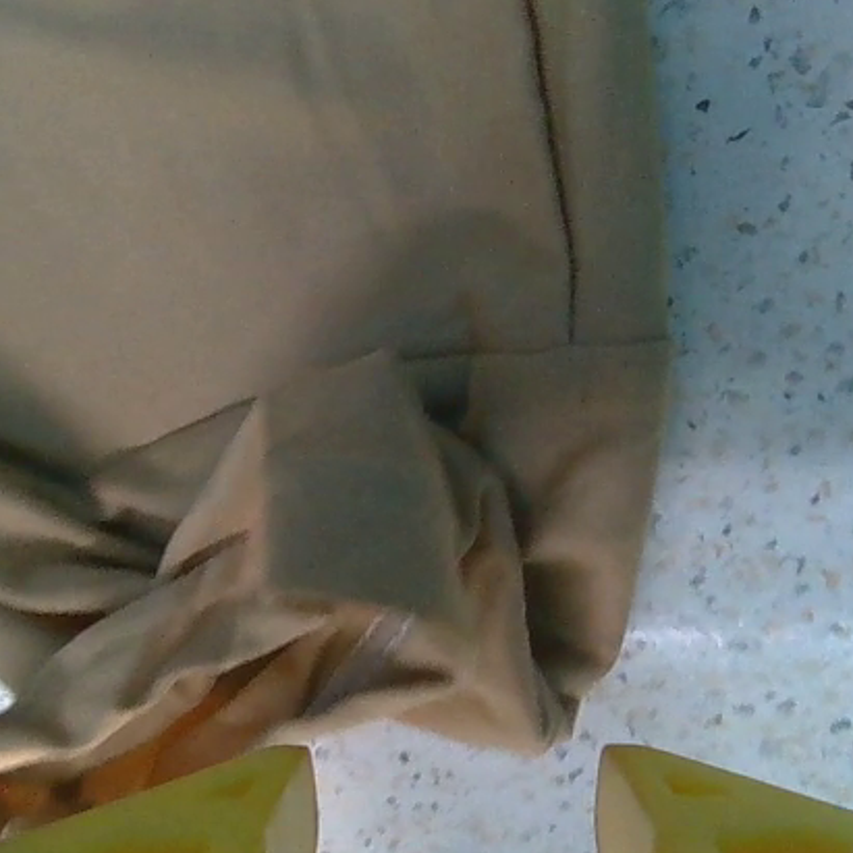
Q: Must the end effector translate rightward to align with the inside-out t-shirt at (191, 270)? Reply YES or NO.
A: NO
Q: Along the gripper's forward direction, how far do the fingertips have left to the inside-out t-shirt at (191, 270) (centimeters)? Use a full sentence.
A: To be level with the inside-out t-shirt at (191, 270), the gripper must still advance 6.7cm.
